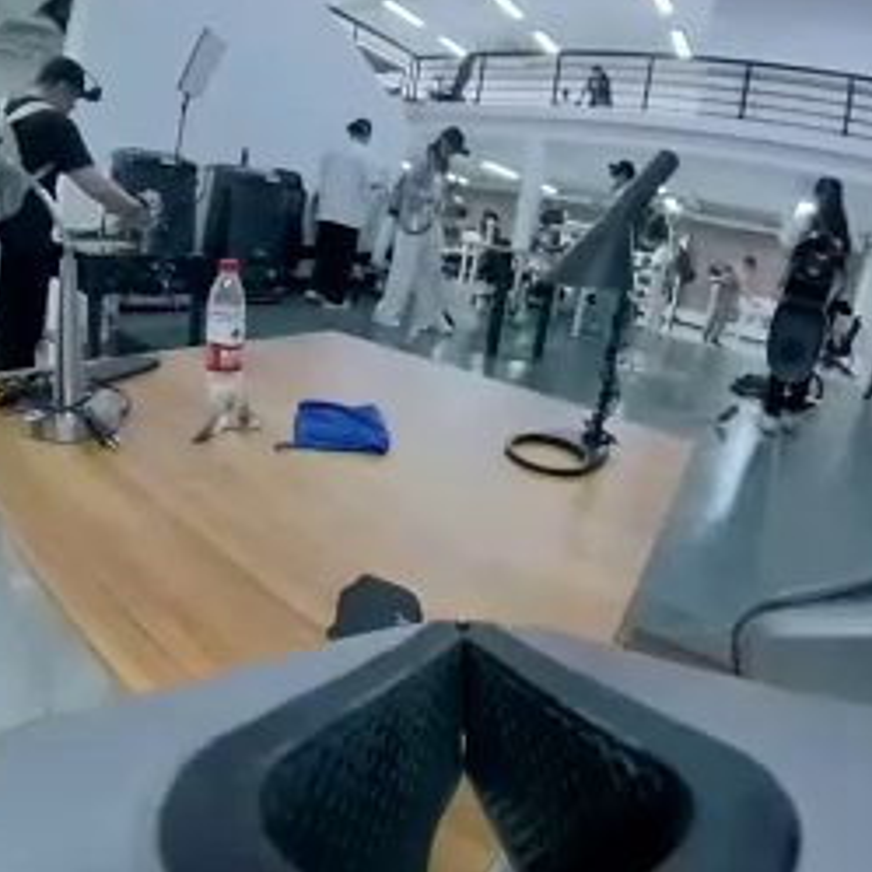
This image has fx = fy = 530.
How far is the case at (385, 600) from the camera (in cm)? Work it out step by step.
Physical span ≈ 6.4 cm
Opposite edges: (333, 611), (415, 594)
Span in pixels = √((415 - 333)² + (611 - 594)²) = 84 px
Distance from the camera = focal length · physical span / span in pixels = 530 · 6.4 / 84 = 40.4 cm
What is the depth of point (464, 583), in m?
0.510
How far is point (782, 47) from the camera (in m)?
5.002
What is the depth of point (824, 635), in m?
0.090
